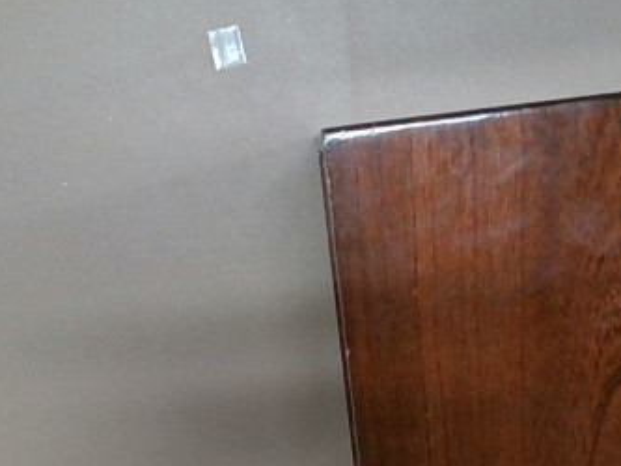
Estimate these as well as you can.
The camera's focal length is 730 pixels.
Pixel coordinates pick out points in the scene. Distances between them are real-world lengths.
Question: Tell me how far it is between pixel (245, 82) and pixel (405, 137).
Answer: 9.1 inches

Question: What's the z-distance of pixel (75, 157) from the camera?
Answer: 22.0 inches

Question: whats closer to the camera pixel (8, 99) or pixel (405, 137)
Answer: pixel (405, 137)

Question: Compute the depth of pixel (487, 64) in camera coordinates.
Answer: 21.9 inches

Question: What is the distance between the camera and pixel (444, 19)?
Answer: 21.8 inches

